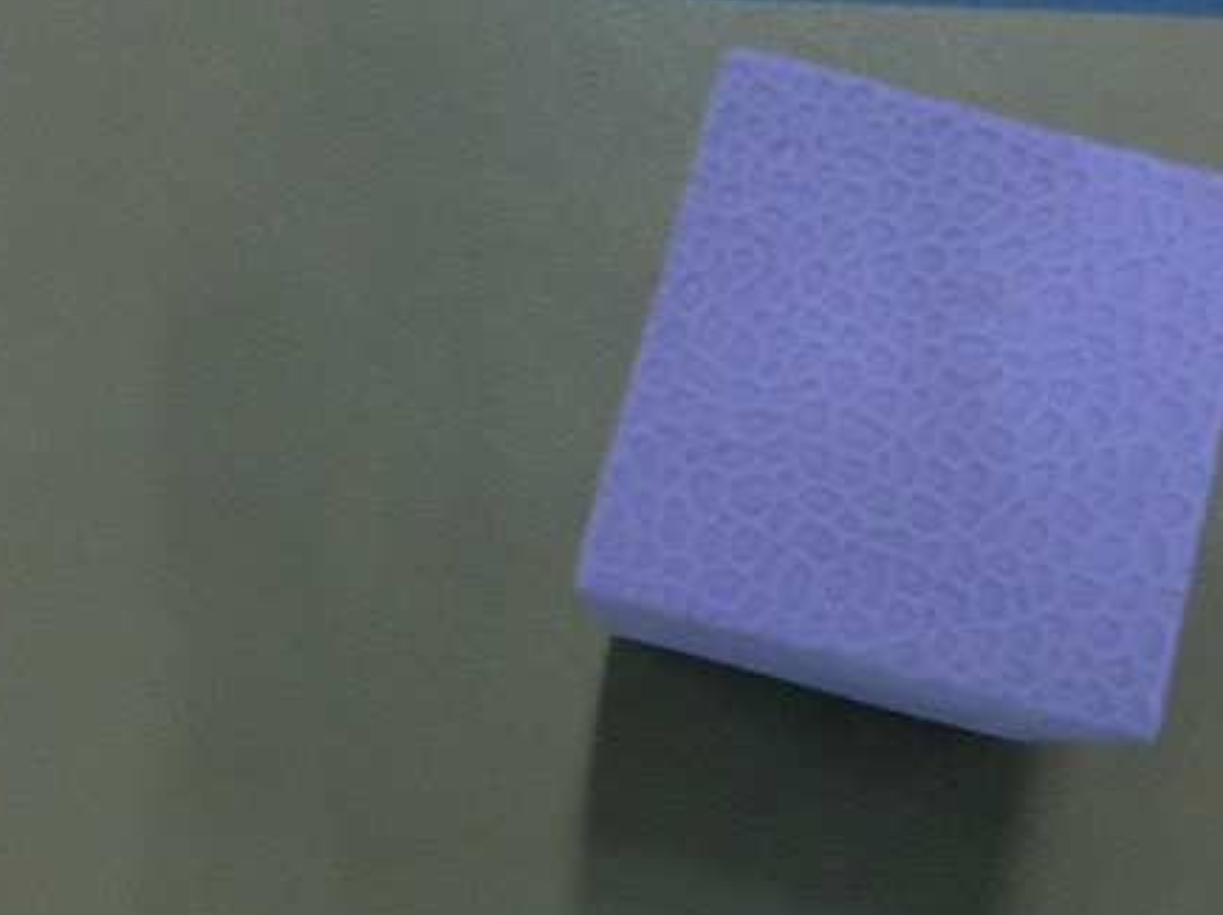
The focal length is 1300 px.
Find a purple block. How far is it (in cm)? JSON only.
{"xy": [910, 470], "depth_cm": 13.4}
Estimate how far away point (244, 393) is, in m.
0.19
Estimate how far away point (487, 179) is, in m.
0.20
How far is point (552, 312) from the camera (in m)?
0.20
